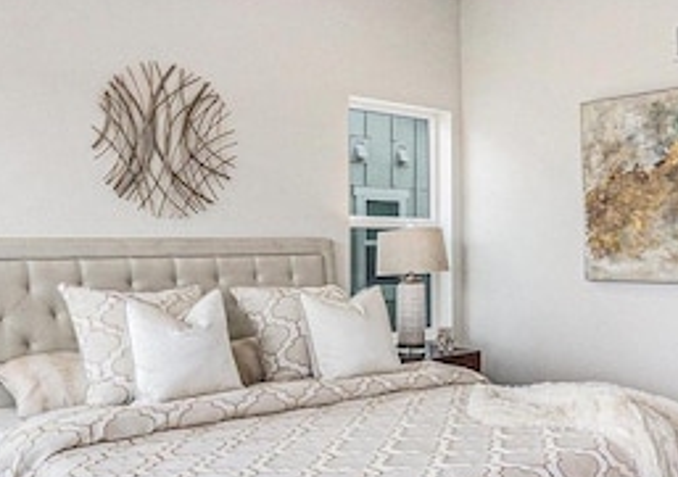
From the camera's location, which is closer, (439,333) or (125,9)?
(125,9)

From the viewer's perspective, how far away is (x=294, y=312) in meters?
3.69

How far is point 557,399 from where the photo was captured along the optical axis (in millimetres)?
2967

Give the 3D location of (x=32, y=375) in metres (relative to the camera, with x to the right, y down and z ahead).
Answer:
(-1.13, 0.52, 3.22)

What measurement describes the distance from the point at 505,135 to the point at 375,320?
1.82 metres

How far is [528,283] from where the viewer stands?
16.0ft

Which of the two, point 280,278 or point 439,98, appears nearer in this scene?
point 280,278

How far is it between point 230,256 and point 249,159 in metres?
0.52

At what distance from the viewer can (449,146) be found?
5.24m

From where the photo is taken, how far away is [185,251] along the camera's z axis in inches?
156

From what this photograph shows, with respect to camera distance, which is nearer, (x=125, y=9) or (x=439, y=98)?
(x=125, y=9)

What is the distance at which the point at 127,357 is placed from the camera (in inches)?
125

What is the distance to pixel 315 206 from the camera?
4.55m

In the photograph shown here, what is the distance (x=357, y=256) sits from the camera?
15.9 ft

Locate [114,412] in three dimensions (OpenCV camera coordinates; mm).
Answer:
(-712, 559, 2748)

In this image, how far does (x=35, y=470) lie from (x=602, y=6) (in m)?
3.54

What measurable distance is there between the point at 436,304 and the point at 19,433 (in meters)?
3.02

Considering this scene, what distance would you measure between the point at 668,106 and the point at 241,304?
2.25 metres

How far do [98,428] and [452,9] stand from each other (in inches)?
140

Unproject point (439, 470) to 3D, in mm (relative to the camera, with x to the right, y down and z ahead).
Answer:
(265, 613, 2232)

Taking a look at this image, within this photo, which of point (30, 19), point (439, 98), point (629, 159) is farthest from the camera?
point (439, 98)

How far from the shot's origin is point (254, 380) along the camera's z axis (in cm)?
355

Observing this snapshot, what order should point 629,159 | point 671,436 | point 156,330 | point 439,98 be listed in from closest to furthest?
point 671,436
point 156,330
point 629,159
point 439,98
